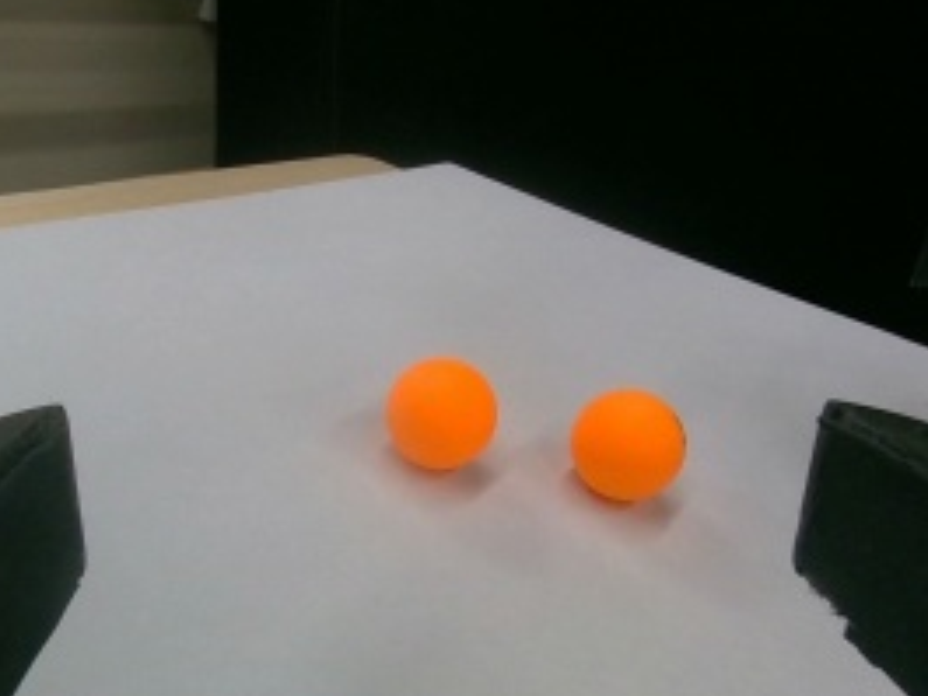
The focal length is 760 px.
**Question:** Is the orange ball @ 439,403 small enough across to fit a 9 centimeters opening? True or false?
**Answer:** True

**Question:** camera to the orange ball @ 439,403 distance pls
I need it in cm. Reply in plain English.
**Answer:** About 25.7 centimeters.

